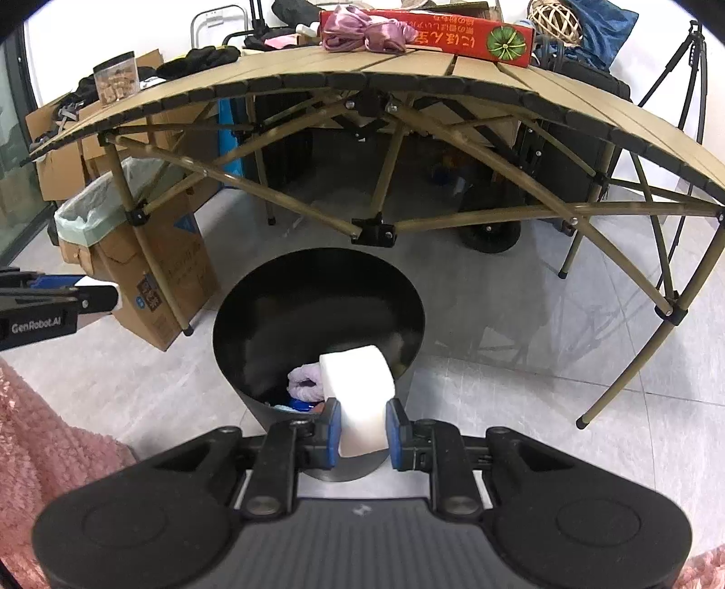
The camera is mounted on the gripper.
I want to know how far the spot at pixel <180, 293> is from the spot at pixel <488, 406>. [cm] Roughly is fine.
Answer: Approx. 66 centimeters.
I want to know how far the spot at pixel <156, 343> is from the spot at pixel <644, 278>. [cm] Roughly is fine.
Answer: Approx. 84 centimeters.
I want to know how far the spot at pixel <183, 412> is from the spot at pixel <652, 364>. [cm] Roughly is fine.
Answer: Approx. 105 centimeters.
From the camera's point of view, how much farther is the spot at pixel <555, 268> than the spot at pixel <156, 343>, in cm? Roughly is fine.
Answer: Approx. 18 centimeters.
